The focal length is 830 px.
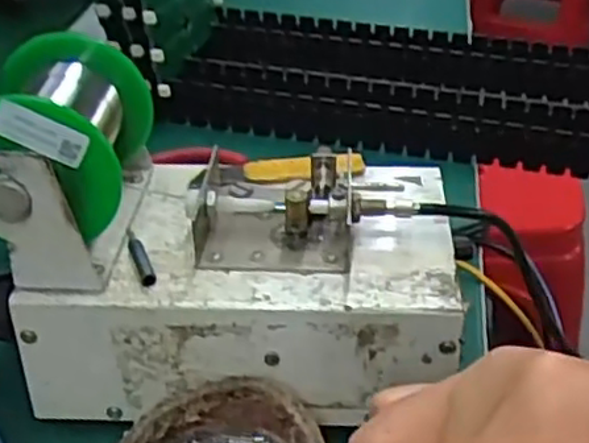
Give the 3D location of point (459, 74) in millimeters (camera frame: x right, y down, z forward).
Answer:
(122, -109, 608)

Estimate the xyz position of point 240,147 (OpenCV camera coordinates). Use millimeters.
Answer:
(-38, -52, 585)

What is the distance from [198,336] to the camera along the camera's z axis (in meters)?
0.33

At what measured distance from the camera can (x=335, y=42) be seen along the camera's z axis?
620mm

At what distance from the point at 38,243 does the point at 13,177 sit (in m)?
0.03

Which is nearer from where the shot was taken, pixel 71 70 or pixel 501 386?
pixel 501 386

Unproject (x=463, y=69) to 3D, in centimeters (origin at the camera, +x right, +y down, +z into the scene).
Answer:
(12.4, -11.2, 60.6)

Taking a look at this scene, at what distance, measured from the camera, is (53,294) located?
13.07 inches

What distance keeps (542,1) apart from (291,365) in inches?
100.03

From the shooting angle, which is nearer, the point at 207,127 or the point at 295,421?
the point at 295,421

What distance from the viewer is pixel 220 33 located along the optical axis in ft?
2.15

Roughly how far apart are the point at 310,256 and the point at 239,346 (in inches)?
1.85

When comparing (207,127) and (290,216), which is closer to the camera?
(290,216)

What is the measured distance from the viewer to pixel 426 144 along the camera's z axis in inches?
21.39

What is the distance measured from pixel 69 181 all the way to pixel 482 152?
29.6 centimetres

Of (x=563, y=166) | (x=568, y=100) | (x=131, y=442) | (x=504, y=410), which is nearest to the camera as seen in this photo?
(x=504, y=410)

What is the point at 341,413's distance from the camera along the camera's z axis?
352mm

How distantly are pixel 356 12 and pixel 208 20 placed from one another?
0.921 ft

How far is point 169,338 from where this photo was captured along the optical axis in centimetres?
33.5

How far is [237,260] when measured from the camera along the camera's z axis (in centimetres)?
34.6

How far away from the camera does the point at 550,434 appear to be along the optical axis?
20.4cm

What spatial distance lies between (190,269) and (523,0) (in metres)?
2.44

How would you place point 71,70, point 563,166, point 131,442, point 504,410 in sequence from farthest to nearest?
point 563,166 > point 71,70 > point 131,442 > point 504,410
